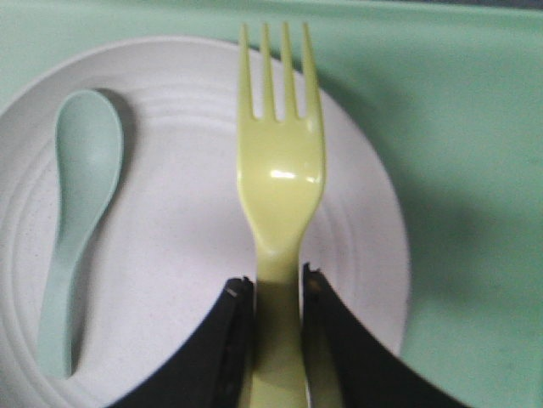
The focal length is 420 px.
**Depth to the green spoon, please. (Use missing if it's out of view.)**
approximately 211 mm

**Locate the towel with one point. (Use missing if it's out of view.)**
missing

